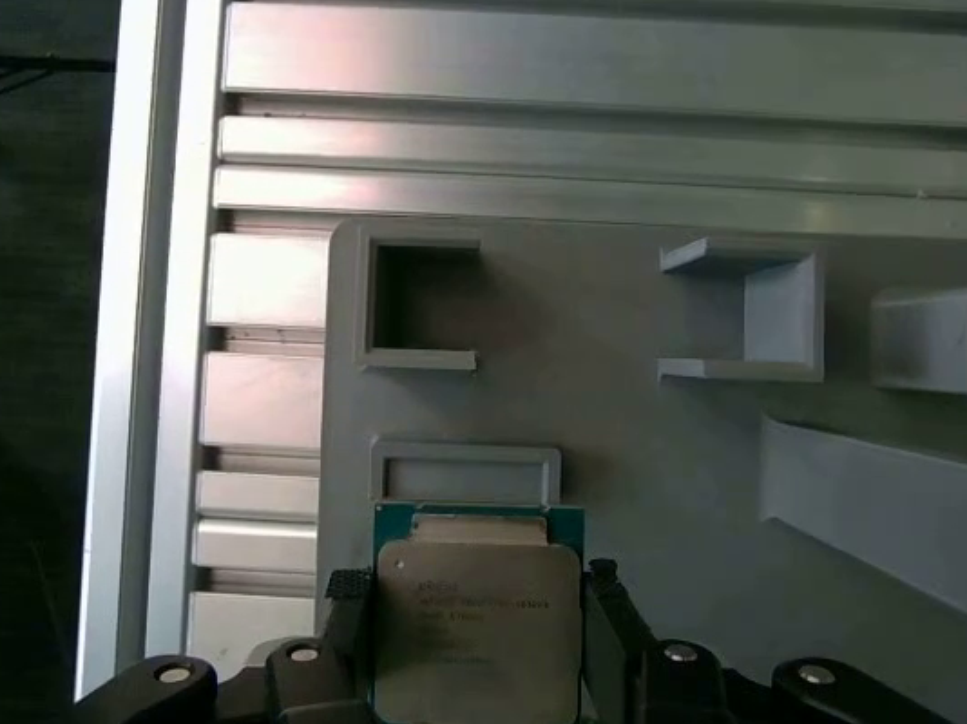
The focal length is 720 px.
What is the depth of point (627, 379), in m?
0.23
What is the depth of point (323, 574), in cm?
23.0
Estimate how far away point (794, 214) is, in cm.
23.8
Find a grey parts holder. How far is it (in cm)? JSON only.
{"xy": [937, 339], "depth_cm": 20.3}
